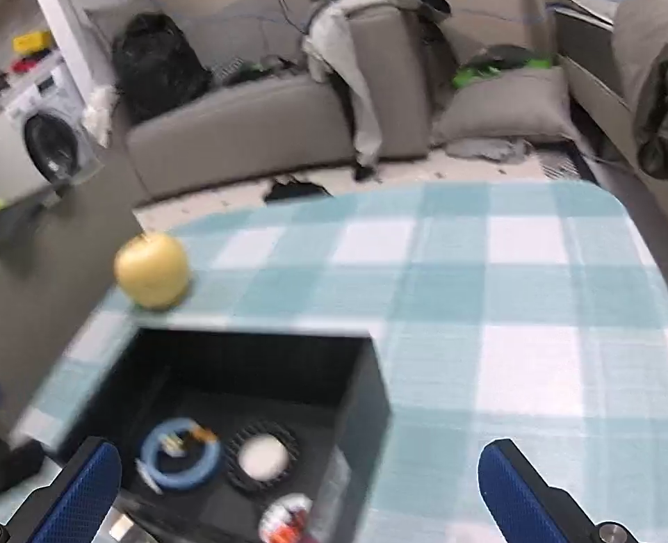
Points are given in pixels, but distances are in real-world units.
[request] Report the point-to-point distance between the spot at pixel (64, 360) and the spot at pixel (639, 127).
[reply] 89.4 cm
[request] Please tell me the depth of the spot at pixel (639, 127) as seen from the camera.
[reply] 55.2 cm
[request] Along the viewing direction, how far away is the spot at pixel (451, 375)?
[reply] 27.0 cm
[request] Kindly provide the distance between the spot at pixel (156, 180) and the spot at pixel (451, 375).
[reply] 166.9 cm
